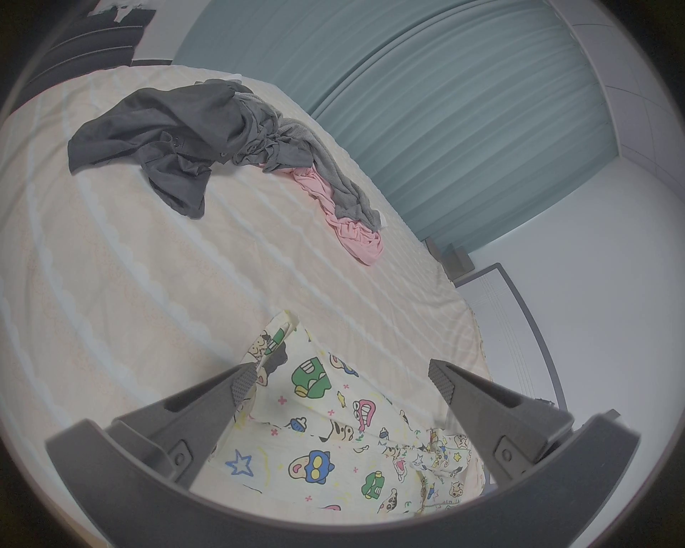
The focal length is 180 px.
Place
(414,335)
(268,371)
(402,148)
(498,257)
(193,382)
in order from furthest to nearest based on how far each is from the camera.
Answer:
(498,257)
(402,148)
(414,335)
(268,371)
(193,382)

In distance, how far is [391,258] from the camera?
0.635 meters

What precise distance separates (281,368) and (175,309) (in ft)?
0.400

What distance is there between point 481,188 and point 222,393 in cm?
173.0

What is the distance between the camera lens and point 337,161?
0.734 meters

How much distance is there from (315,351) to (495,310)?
138.5 centimetres

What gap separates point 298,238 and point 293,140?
0.239 m

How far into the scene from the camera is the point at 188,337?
13.9 centimetres

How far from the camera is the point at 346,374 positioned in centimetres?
22.7

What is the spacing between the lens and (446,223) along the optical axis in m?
1.453

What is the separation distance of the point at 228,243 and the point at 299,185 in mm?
265

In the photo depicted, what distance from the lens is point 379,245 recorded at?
1.480 ft

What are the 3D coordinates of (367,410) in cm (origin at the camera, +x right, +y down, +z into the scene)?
(3.8, 20.1, 23.2)

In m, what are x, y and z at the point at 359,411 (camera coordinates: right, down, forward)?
(0.024, 0.193, 0.223)

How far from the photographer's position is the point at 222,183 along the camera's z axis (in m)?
0.245

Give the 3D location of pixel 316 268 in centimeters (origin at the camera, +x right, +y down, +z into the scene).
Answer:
(-4.4, -0.9, 32.0)

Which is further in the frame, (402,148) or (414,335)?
(402,148)

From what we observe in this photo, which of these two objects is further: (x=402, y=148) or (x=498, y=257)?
(x=498, y=257)

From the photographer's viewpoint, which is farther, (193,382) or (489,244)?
(489,244)

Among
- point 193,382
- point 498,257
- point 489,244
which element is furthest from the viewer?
point 489,244

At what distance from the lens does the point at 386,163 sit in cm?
119.7

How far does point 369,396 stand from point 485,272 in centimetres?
155.8

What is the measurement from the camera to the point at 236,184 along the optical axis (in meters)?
0.268
